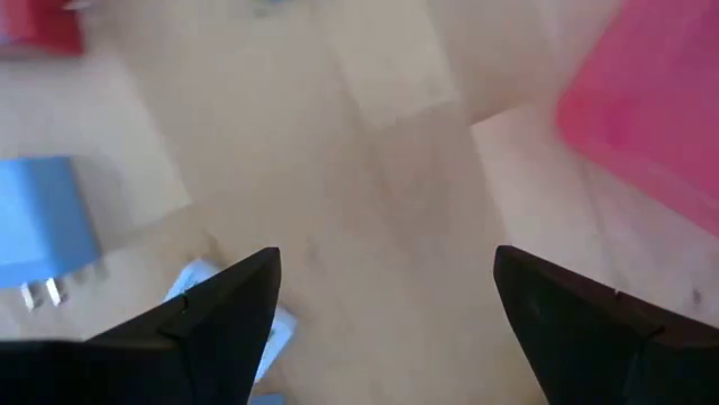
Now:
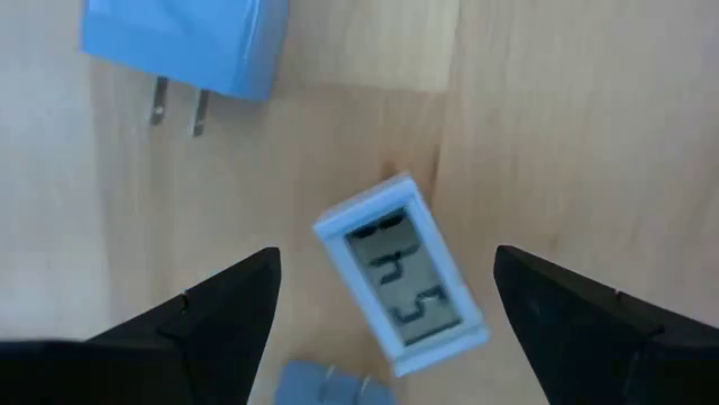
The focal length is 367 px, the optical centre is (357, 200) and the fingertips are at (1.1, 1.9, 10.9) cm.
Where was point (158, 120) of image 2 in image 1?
[40, 303]
